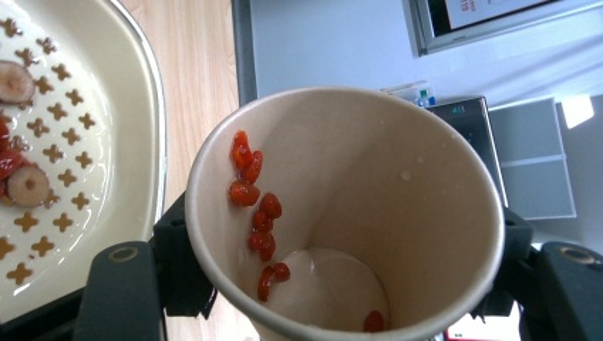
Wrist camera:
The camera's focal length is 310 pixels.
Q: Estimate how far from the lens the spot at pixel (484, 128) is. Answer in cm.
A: 164.9cm
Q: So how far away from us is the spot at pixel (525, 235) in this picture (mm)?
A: 69mm
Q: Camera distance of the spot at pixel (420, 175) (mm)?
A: 95mm
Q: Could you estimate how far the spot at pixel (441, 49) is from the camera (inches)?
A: 52.3in
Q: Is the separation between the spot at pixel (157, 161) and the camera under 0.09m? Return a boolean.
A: false
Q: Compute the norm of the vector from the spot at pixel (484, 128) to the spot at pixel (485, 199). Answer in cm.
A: 185.0cm
